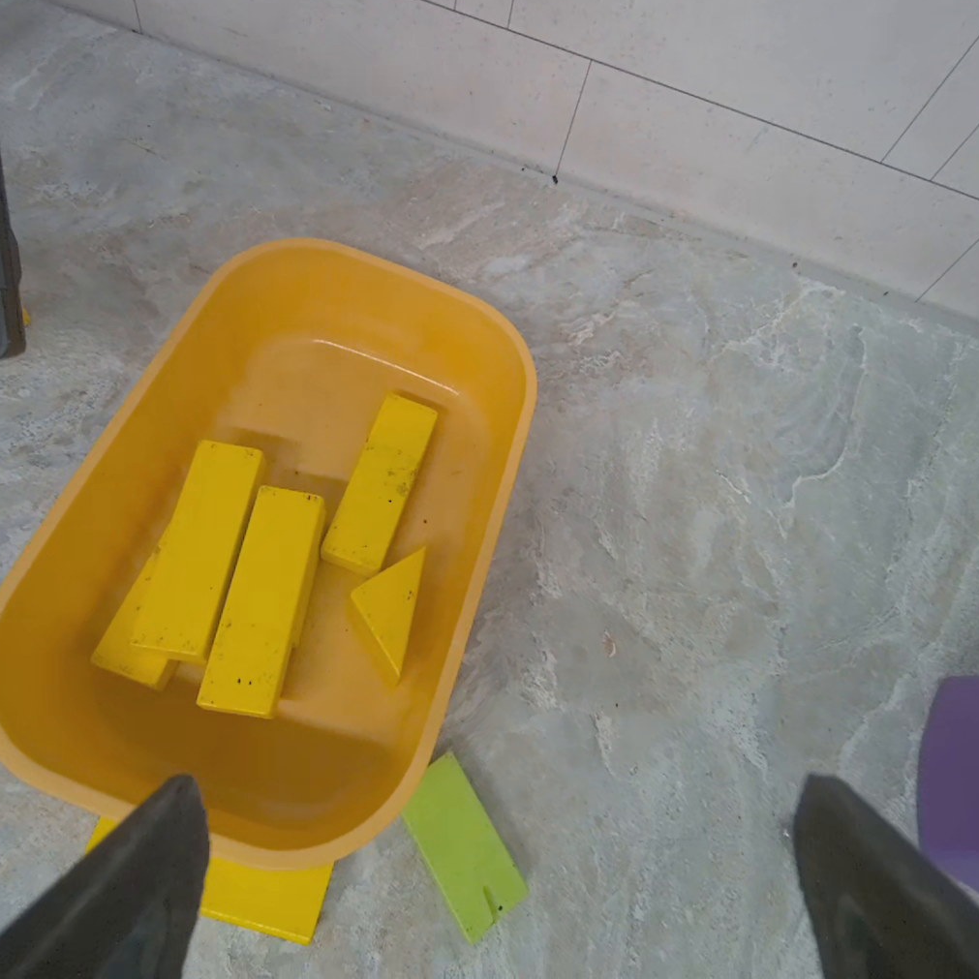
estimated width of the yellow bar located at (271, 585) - 32 millimeters
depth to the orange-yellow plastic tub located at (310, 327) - 373 millimeters
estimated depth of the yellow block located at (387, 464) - 337 millimeters
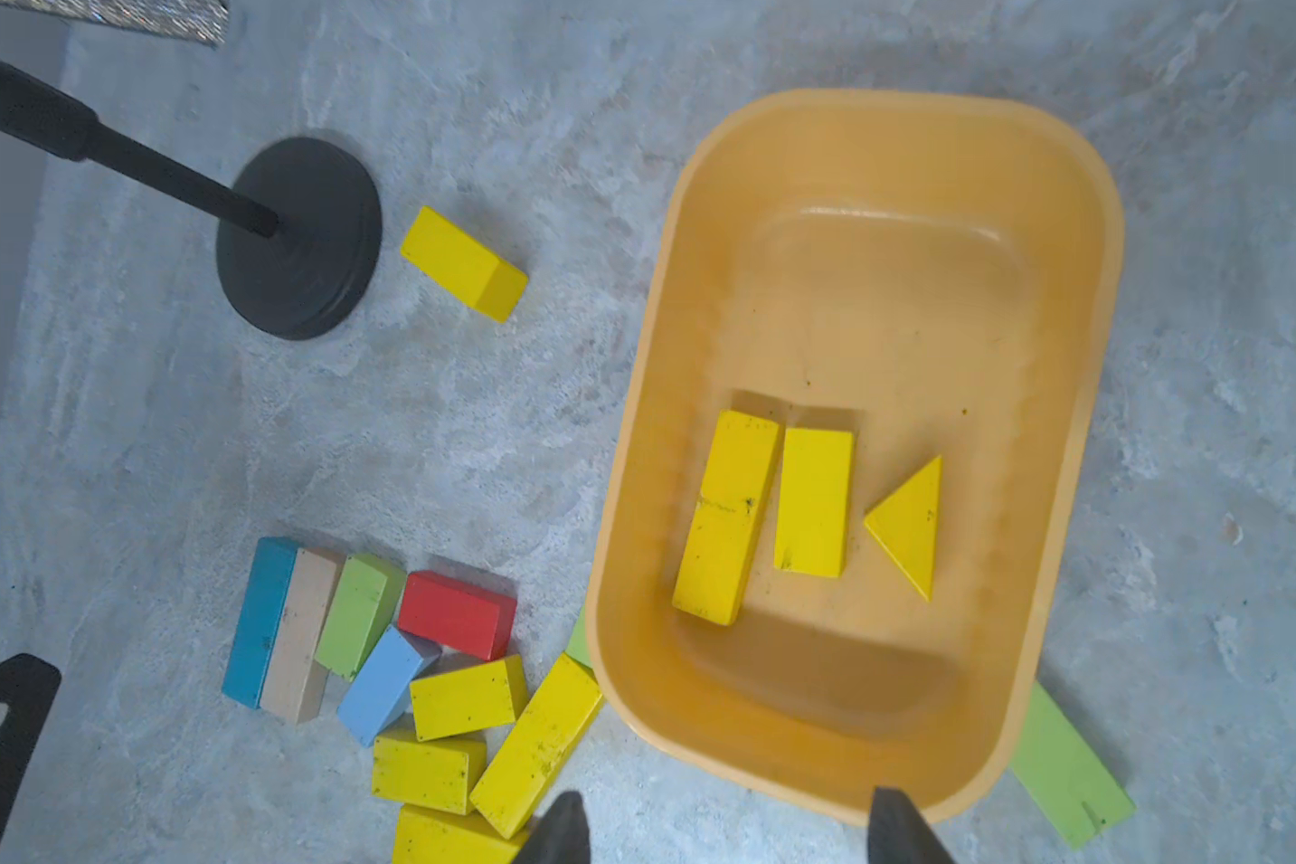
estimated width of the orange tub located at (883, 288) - 165 millimeters
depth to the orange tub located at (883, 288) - 283 millimeters
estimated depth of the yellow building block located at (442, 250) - 323 millimeters
